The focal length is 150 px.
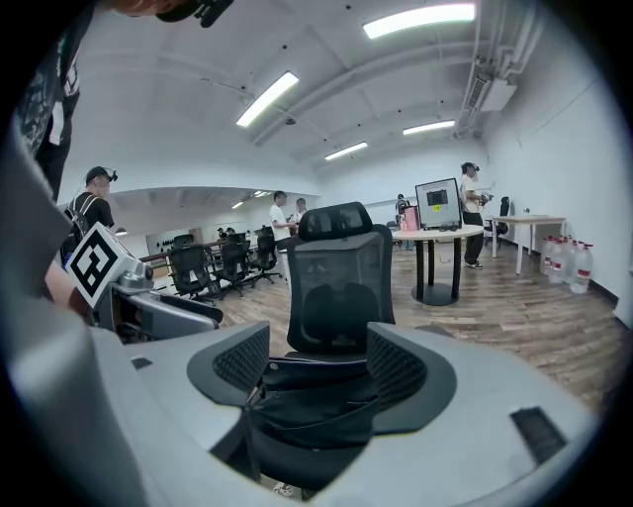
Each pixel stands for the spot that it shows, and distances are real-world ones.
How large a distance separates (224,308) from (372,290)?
2259mm

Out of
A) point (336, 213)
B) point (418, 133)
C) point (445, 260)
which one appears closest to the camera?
point (336, 213)

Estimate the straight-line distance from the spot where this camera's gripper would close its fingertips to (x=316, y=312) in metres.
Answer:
0.581

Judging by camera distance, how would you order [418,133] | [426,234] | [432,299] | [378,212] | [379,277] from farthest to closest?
[378,212] > [418,133] > [432,299] > [426,234] > [379,277]

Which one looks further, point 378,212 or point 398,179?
point 378,212

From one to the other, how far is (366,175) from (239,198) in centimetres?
462.8

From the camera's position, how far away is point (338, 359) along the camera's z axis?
512mm

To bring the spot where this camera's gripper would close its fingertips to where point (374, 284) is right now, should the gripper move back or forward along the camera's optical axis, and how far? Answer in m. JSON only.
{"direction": "forward", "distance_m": 0.494}

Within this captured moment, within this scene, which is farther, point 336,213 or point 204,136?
point 204,136

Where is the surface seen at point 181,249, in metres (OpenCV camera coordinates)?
(-1.918, 0.051, 1.665)

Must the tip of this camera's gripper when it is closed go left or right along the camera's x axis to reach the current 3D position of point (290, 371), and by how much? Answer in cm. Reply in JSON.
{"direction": "left", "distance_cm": 4.7}

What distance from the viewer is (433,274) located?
161.8 centimetres

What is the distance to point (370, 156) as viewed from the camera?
4.430 meters

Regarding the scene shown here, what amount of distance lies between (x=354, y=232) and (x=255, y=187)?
3.584 meters

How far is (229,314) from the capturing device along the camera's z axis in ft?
5.746

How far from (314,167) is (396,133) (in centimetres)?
309.4

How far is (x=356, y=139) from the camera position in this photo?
374.7 cm

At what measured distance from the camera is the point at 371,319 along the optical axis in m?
0.559

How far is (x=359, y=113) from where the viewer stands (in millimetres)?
2767

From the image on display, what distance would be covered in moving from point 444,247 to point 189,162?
607.7cm

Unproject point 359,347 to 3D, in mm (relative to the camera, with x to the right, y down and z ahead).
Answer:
(179, 435, 552)

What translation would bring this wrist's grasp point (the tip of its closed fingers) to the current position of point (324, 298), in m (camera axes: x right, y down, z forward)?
(0.039, 0.185, 0.538)

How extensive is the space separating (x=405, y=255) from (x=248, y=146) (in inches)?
187.46

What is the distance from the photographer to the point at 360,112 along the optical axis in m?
2.735

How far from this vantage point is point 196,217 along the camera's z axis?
4447mm

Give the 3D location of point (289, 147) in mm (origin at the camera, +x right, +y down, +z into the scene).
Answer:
(-852, -2957, 3964)

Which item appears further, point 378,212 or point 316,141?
point 378,212
